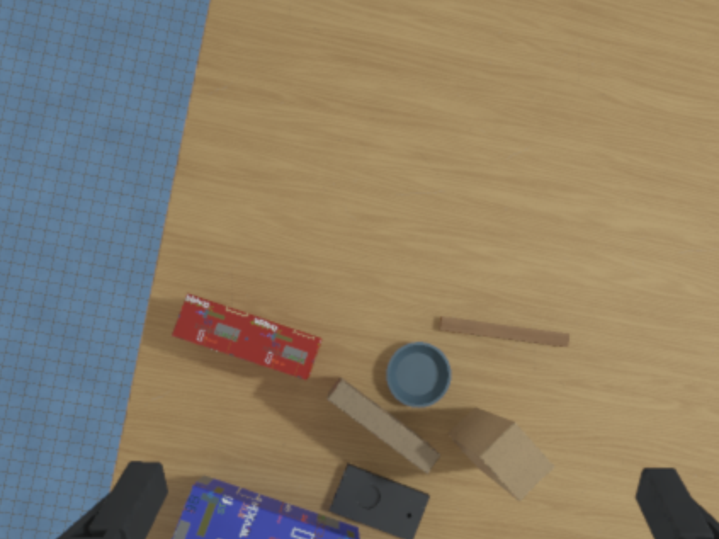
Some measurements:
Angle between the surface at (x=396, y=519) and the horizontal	1 deg
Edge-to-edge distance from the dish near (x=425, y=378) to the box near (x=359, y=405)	0.013 m
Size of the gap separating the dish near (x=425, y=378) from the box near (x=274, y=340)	0.059 m
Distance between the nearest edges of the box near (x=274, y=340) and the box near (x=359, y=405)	0.020 m
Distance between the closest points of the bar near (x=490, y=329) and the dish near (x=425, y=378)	0.016 m
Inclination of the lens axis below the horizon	82 deg
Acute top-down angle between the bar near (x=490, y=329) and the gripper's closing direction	7 deg
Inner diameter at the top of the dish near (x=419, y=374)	0.050 m
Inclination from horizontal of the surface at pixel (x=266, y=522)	1 deg
